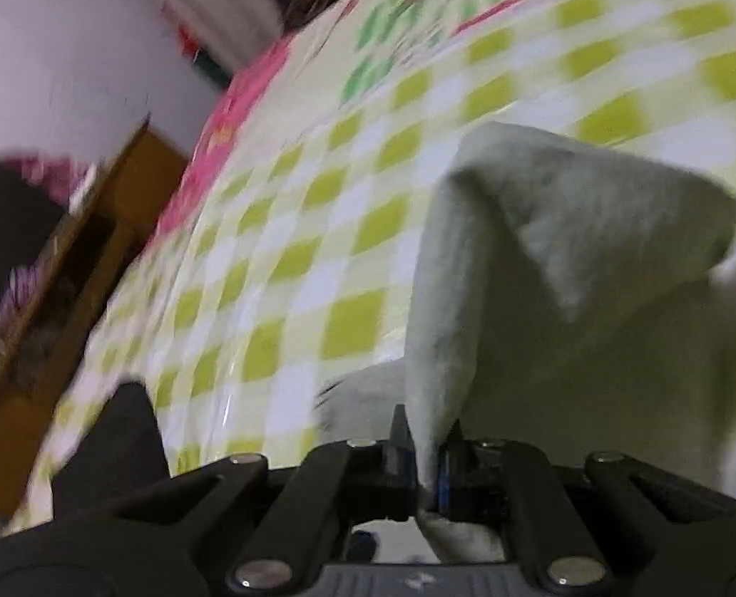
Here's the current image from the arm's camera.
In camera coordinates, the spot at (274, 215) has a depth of 625 mm.
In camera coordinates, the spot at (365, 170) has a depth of 550 mm.
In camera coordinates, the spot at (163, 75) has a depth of 2303 mm.
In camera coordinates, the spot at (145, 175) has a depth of 1609 mm.
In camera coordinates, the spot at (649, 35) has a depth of 357 mm.
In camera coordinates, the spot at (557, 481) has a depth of 79 mm.
